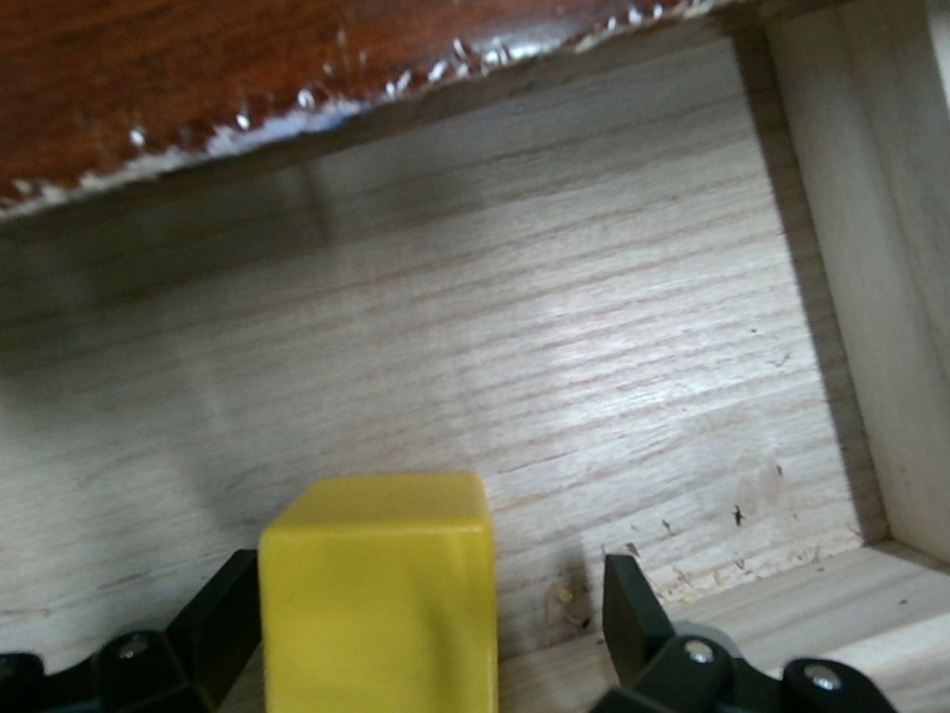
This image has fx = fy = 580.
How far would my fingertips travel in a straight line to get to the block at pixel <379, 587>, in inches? Around 1.9 inches
